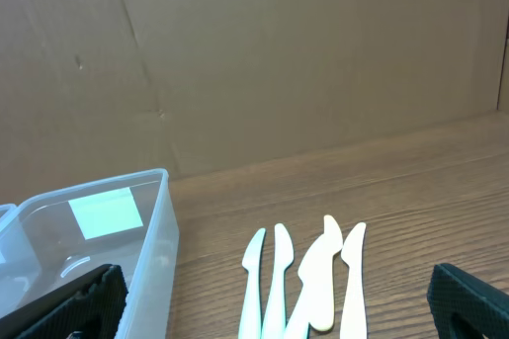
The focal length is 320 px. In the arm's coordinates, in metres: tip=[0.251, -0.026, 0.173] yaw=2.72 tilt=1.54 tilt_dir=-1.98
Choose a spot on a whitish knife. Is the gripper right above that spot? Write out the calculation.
Whitish knife: pixel (250, 315)
Spot straight below the gripper: below the picture
Gap right in the picture ≈ -0.056 m
Gap up in the picture ≈ 0.142 m
Picture right, in the arm's axes = (cos(yaw), sin(yaw)) = (cos(2.72), sin(2.72)) = (-0.912, 0.409)
Picture up, in the arm's axes = (-sin(yaw), cos(yaw)) = (-0.409, -0.912)
Move = gap right × picture right + gap up × picture up = -0.056 × (-0.912, 0.409) + 0.142 × (-0.409, -0.912) = (-0.007, -0.152) m
Target = tip + move = (0.251, -0.026) + (-0.007, -0.152) = (0.244, -0.178) m
Distance to move = √((-0.007)² + (-0.152)²) = 0.152 m
Lined up (within 0.02 m)? 0.152 ≥ 0.02, so no
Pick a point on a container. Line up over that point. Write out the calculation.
Container: pixel (96, 223)
Spot straight below the gripper: below the picture
Gap right in the picture ≈ -0.276 m
Gap up in the picture ≈ 0.283 m
Picture right, in the arm's axes = (cos(yaw), sin(yaw)) = (cos(2.72), sin(2.72)) = (-0.912, 0.409)
Picture up, in the arm's axes = (-sin(yaw), cos(yaw)) = (-0.409, -0.912)
Move = gap right × picture right + gap up × picture up = -0.276 × (-0.912, 0.409) + 0.283 × (-0.409, -0.912) = (0.136, -0.371) m
Target = tip + move = (0.251, -0.026) + (0.136, -0.371) = (0.387, -0.397) m
Distance to move = √(0.136² + (-0.371)²) = 0.395 m
Lined up before the move (within 0.02 m)? 0.395 ≥ 0.02, so no
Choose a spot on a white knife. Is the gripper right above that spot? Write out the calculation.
White knife: pixel (353, 241)
Spot straight below the gripper: below the picture
Gap right in the picture ≈ 0.061 m
Gap up in the picture ≈ 0.229 m
Picture right, in the arm's axes = (cos(yaw), sin(yaw)) = (cos(2.72), sin(2.72)) = (-0.912, 0.409)
Picture up, in the arm's axes = (-sin(yaw), cos(yaw)) = (-0.409, -0.912)
Move = gap right × picture right + gap up × picture up = 0.061 × (-0.912, 0.409) + 0.229 × (-0.409, -0.912) = (-0.149, -0.184) m
Target = tip + move = (0.251, -0.026) + (-0.149, -0.184) = (0.102, -0.210) m
Distance to move = √((-0.149)² + (-0.184)²) = 0.237 m
Lined up (within 0.02 m)? 0.237 ≥ 0.02, so no
